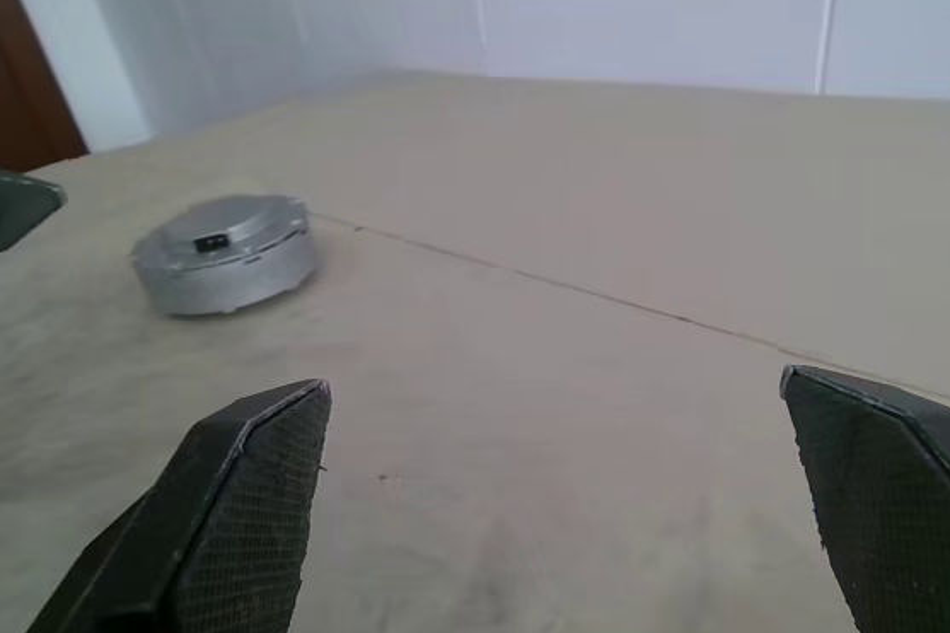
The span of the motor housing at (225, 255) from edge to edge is 9 cm.
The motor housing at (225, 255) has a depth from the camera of 33 cm.
